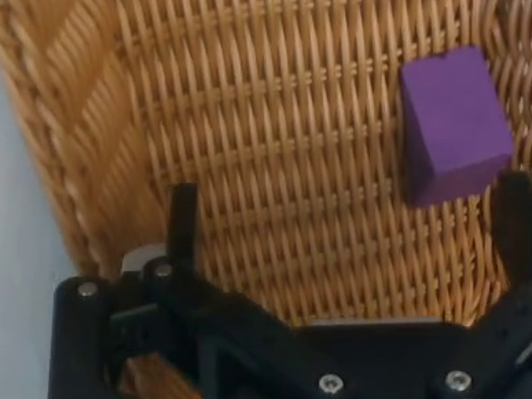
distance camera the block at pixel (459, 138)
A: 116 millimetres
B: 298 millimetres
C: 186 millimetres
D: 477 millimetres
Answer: B: 298 millimetres
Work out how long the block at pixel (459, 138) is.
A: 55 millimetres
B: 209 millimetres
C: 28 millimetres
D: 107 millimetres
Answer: A: 55 millimetres
